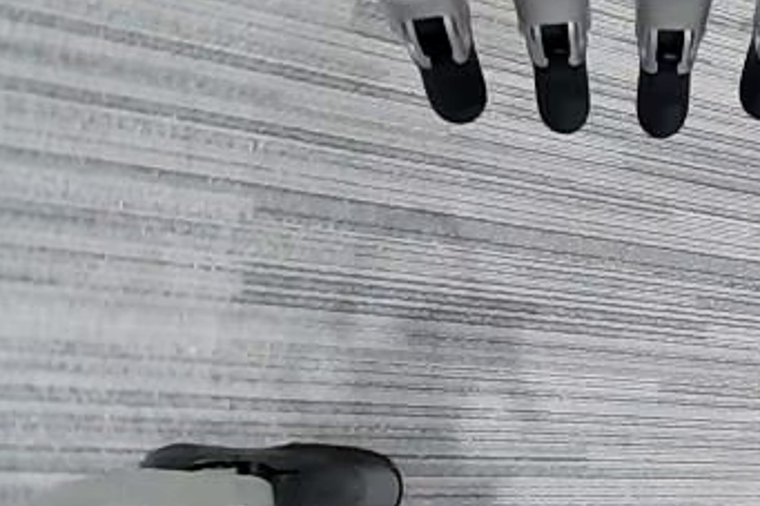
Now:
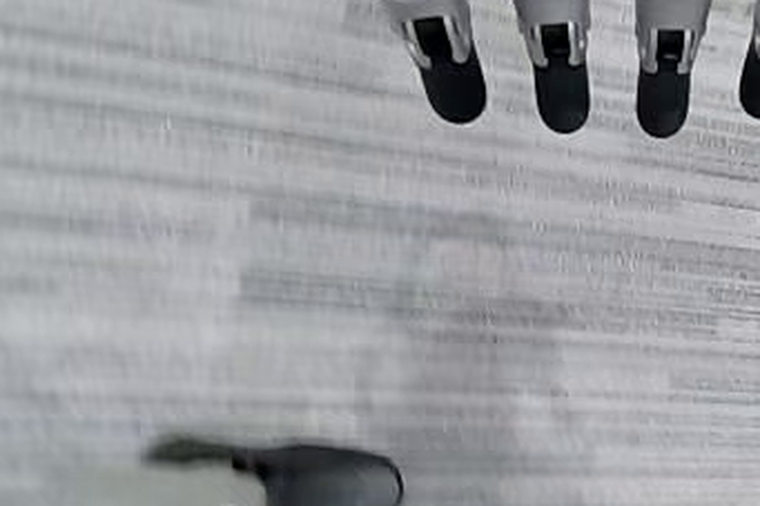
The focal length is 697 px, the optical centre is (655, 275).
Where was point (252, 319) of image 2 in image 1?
[254, 317]
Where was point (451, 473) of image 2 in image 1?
[448, 472]
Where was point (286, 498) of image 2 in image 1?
[290, 497]
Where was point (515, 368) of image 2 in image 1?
[511, 371]
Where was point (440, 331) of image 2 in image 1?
[438, 332]
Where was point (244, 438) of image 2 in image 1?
[244, 436]
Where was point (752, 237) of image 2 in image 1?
[742, 246]
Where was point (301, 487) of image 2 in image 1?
[305, 485]
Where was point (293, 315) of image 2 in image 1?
[295, 312]
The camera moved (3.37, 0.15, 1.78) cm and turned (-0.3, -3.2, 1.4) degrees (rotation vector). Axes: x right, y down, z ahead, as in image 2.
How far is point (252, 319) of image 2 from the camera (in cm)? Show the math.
In image 1: (254, 317)
Lens distortion: small
With the camera's turn undone = (254, 317) rotated by (0.3, 3.2, -1.4) degrees = (305, 321)
Disparity in x = 305 − 252 = 53 px
Pixels from centre = 305 − 655 = -350 px
Depth = (focal length × move right − pixels from centre × move ahead) / disparity = (697 × 3.37 − (-350) × 1.78) / 53 = (2348.89 − (-623)) / 53 = 2971.89 / 53 = 56.1 cm
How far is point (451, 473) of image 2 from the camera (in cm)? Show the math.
In image 1: (448, 472)
Lens distortion: small
With the camera's turn undone = (448, 472) rotated by (0.3, 3.2, -1.4) degrees = (495, 470)
Disparity in x = 495 − 451 = 44 px
Pixels from centre = 495 − 655 = -160 px
Depth = (focal length × move right − pixels from centre × move ahead) / disparity = (697 × 3.37 − (-160) × 1.78) / 44 = (2348.89 − (-284.8)) / 44 = 2633.69 / 44 = 59.9 cm
